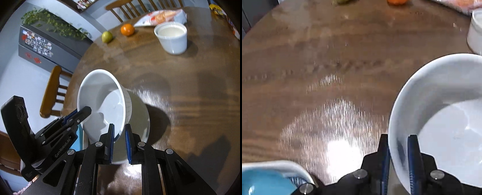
I'm trying to figure out if point (369, 165) or the round wooden table at (314, 80) is closer to the camera. Which?
Answer:
Point (369, 165) is in front.
Compute the depth difference, point (332, 171) minus the large white bowl at (462, 123). (Unit: centimeters)
Answer:
Around 5.6 centimetres deeper.
Give the depth of point (275, 14) relative to the camera. (Unit: centimeters)
Answer:
It's about 43.1 centimetres away.
What is the depth value of point (327, 15), in centimeters?
Answer:
37.3 centimetres, roughly.
Check whether the distance from the camera to point (360, 172) exceeds 3.3 centimetres.
Answer:
Yes.
Tell me how far it is between point (327, 15) and point (275, 14). (Unit: centimeters)
Answer:
My estimate is 19.2 centimetres.
Tell me whether point (346, 52) is closer to the camera than point (354, 189).
Answer:
No.
How much distance lies between the round wooden table at (314, 80) and point (369, 165), point to point, in centimeters?
Answer:
Close to 20.5 centimetres.
